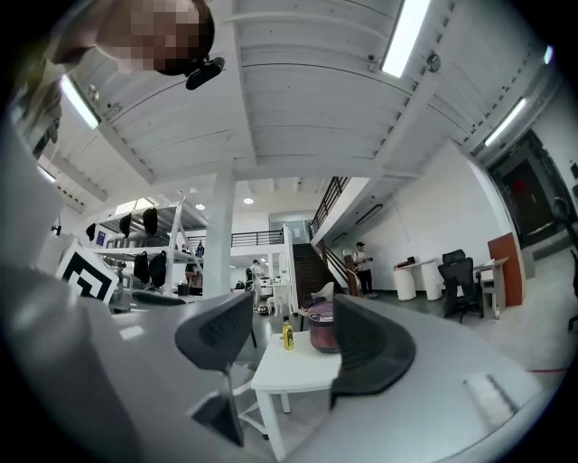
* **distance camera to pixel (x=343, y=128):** 151 cm
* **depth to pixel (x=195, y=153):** 155 cm
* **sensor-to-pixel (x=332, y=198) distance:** 412 cm
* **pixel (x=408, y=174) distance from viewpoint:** 207 cm
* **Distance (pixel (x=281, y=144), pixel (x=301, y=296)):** 308 cm
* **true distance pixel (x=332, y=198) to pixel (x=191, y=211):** 380 cm
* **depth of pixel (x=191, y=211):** 117 cm
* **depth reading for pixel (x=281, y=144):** 169 cm
